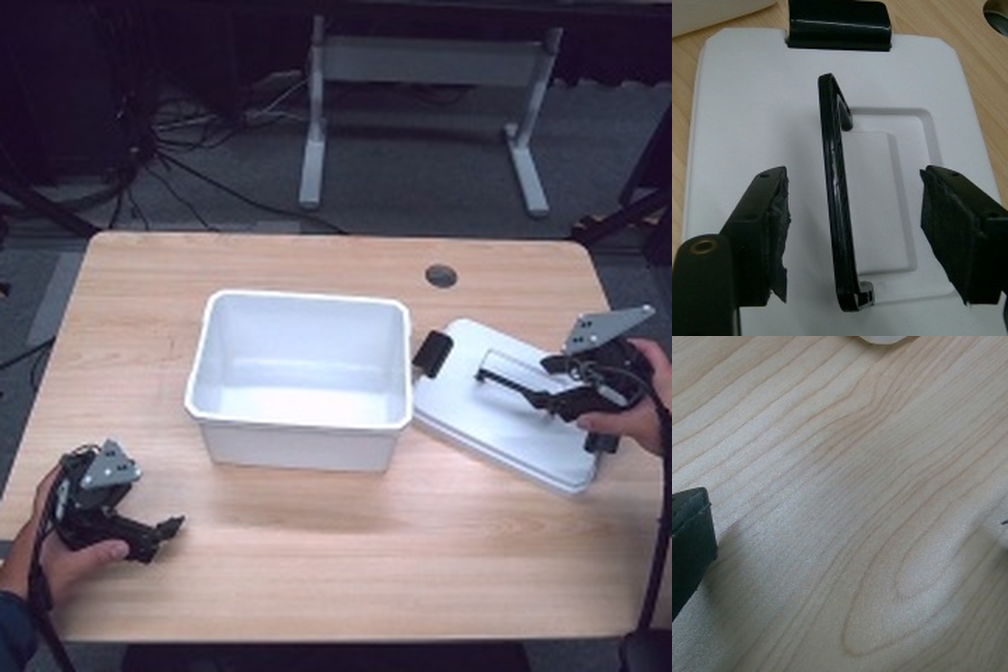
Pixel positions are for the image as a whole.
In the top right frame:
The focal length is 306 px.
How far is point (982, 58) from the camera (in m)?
0.25
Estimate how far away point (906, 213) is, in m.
0.17
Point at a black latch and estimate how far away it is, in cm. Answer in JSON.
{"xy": [839, 24], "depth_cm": 19.1}
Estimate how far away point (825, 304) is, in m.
0.14
